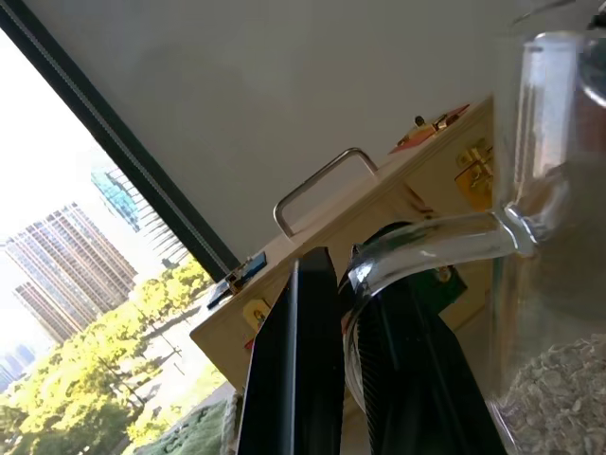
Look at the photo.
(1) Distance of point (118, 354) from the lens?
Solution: Approximately 111.8 centimetres.
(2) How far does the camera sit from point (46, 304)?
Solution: Approximately 106.2 centimetres.
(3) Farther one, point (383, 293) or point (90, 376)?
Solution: Point (90, 376).
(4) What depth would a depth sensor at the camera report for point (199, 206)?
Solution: Approximately 61.5 centimetres.
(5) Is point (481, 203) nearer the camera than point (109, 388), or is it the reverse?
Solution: Point (481, 203).
